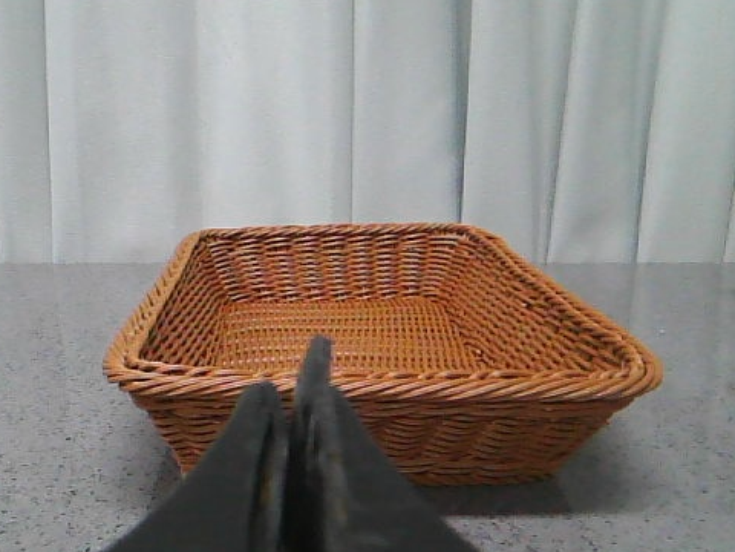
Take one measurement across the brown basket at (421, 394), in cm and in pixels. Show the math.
True span ≈ 24.2 cm
Opposite edges: (113, 338), (661, 365)
Span in pixels = √((661 - 113)² + (365 - 338)²) = 549 px
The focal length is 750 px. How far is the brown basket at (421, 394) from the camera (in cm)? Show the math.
Distance = focal length · true span / span in pixels = 750 · 24.2 / 549 = 33.1 cm
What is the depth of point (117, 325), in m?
0.592
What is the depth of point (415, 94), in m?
0.761
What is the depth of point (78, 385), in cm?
47.4
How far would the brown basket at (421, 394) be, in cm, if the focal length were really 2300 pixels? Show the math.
Distance = focal length · true span / span in pixels = 2300 · 24.2 / 549 = 101.4 cm
